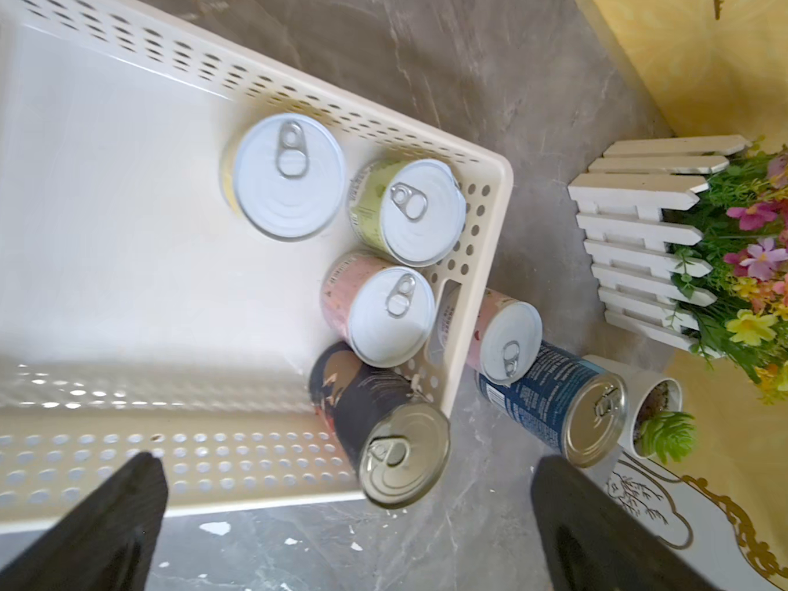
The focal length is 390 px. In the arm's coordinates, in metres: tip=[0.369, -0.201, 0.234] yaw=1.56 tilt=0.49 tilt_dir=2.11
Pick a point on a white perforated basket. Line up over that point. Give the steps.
White perforated basket: at (78, 320)
Spot straight below the gripper: (218, 264)
Error right in the picture ≈ -0.095 m
Error up in the picture ≈ -0.027 m
Picture right, in the arm's axes = (cos(yaw), sin(yaw)) = (cos(1.56), sin(1.56)) = (0.011, 1.000)
Picture up, in the arm's axes = (-sin(yaw), cos(yaw)) = (-1.000, 0.011)
Move = error right × picture right + error up × picture up = -0.095 × (0.011, 1.000) + (-0.027) × (-1.000, 0.011) = (0.026, -0.095) m
Goal = tip + move = (0.369, -0.201) + (0.026, -0.095) = (0.395, -0.296) m
Distance to move = √(0.026² + (-0.095)²) = 0.098 m
Lined up before moving (within 0.02 m)? 0.098 ≥ 0.02, so no
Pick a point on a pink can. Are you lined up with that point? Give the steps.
Pink can: at (376, 296)
Spot straight below the gripper: (218, 264)
Error right in the picture ≈ 0.104 m
Error up in the picture ≈ -0.021 m
Picture right, in the arm's axes = (cos(yaw), sin(yaw)) = (cos(1.56), sin(1.56)) = (0.011, 1.000)
Picture up, in the arm's axes = (-sin(yaw), cos(yaw)) = (-1.000, 0.011)
Move = error right × picture right + error up × picture up = 0.104 × (0.011, 1.000) + (-0.021) × (-1.000, 0.011) = (0.022, 0.104) m
Goal = tip + move = (0.369, -0.201) + (0.022, 0.104) = (0.391, -0.097) m
Distance to move = √(0.022² + 0.104²) = 0.106 m
Lined up (within 0.02 m)? 0.106 ≥ 0.02, so no
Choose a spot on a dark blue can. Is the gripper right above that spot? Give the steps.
Dark blue can: at (566, 400)
Spot straight below the gripper: (218, 264)
Error right in the picture ≈ 0.268 m
Error up in the picture ≈ -0.119 m
Picture right, in the arm's axes = (cos(yaw), sin(yaw)) = (cos(1.56), sin(1.56)) = (0.011, 1.000)
Picture up, in the arm's axes = (-sin(yaw), cos(yaw)) = (-1.000, 0.011)
Move = error right × picture right + error up × picture up = 0.268 × (0.011, 1.000) + (-0.119) × (-1.000, 0.011) = (0.122, 0.267) m
Goal = tip + move = (0.369, -0.201) + (0.122, 0.267) = (0.491, 0.066) m
Distance to move = √(0.122² + 0.267²) = 0.294 m
Lined up (within 0.02 m)? 0.294 ≥ 0.02, so no
